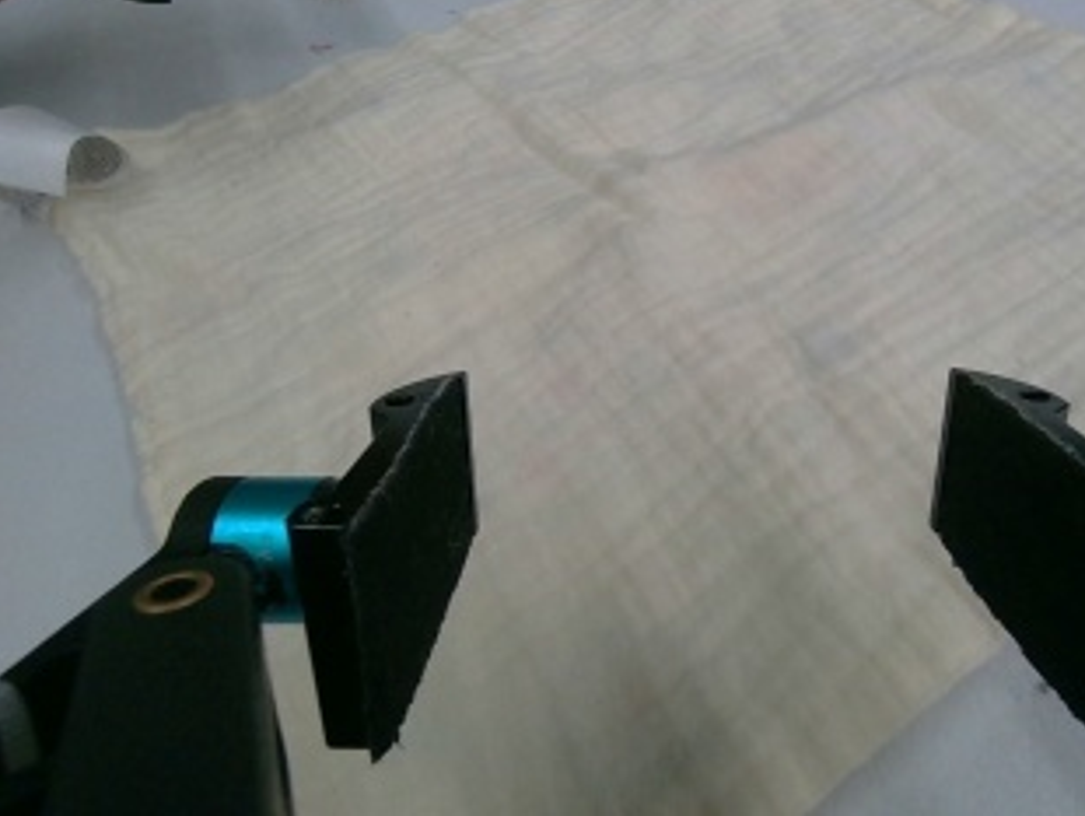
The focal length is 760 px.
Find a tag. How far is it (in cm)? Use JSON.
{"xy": [29, 152], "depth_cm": 22.9}
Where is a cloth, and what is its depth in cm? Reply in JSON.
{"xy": [708, 327], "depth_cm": 18.7}
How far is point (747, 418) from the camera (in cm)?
17.0
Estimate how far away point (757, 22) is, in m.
0.270
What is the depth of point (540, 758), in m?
0.131
